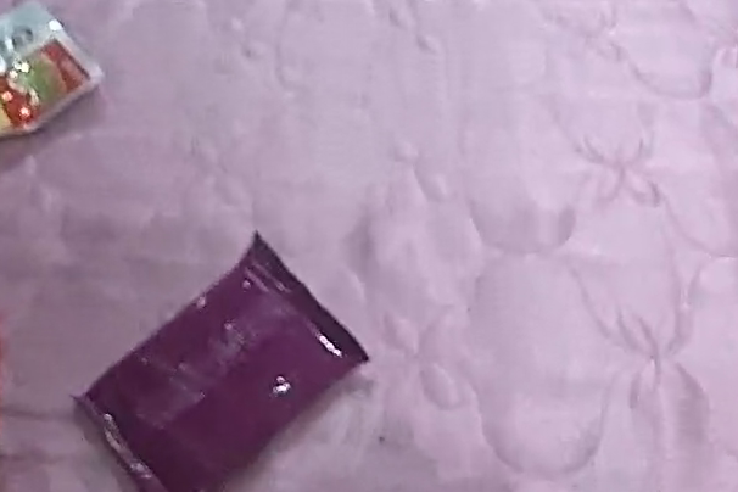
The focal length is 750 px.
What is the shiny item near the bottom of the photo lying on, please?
A pinkish quilted cloth

how long the purple packet at x=221, y=393 in real life
Answer in millimetres. Reply in plain English.
Looks like 73mm.

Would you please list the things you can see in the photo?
Purple packet, partly visible multicoloured package, pinkish quilted cloth

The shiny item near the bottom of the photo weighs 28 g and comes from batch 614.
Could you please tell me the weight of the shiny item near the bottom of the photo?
28 g

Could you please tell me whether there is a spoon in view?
No, there is no spoon in view.

